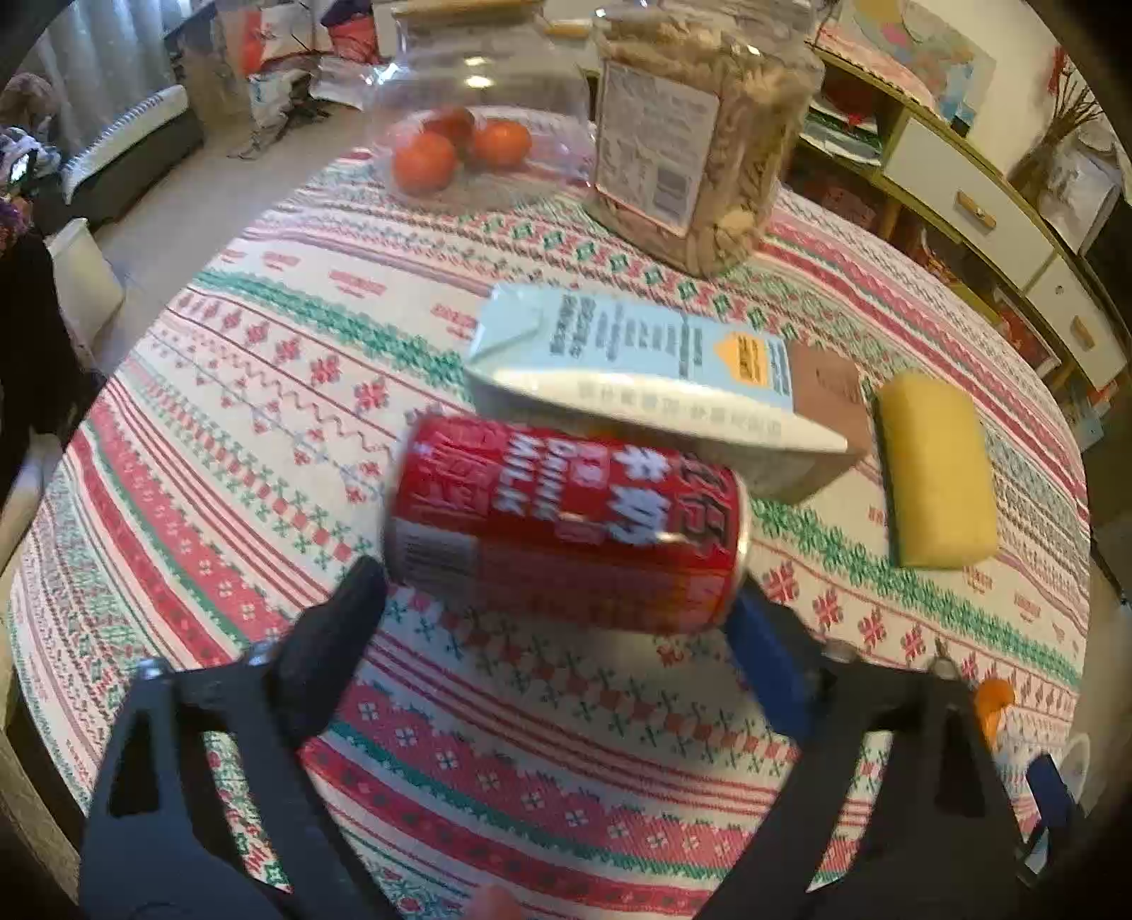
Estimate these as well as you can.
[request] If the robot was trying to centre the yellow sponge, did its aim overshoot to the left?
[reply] yes
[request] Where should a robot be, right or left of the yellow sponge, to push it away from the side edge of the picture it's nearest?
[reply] right
